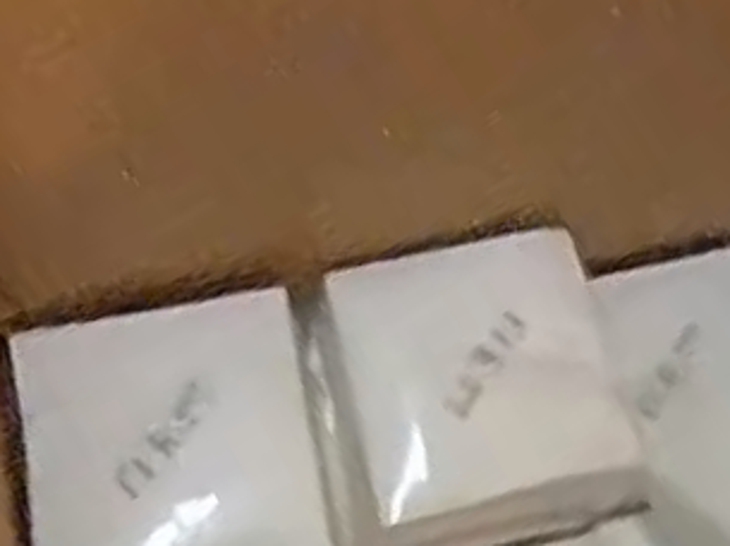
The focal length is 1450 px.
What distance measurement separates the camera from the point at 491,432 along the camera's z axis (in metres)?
0.62

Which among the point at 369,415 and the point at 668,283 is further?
the point at 668,283

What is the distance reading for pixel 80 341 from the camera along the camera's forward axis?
2.018 feet

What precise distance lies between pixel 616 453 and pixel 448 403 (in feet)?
0.25

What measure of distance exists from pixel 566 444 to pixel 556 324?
0.174 feet

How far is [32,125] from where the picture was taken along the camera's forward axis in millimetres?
673

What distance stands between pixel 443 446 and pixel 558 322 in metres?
0.08

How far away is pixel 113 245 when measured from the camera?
68.6 centimetres

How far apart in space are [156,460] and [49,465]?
4.3 cm

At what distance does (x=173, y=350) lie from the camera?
615 millimetres

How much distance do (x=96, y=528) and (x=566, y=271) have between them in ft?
0.76

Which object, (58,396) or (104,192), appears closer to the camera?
(58,396)

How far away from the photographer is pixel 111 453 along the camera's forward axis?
0.59m

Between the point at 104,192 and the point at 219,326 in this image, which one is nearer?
the point at 219,326

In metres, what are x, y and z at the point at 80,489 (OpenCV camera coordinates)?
(-0.114, 0.087, 0.586)

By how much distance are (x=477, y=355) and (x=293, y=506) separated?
0.10m

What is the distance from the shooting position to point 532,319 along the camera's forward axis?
63.2 cm

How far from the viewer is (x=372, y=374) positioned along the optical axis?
616 millimetres

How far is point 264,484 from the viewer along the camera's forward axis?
592 millimetres

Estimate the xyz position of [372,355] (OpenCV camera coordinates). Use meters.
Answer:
(0.003, 0.035, 0.617)

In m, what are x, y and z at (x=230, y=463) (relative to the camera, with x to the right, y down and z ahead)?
(-0.054, 0.078, 0.593)
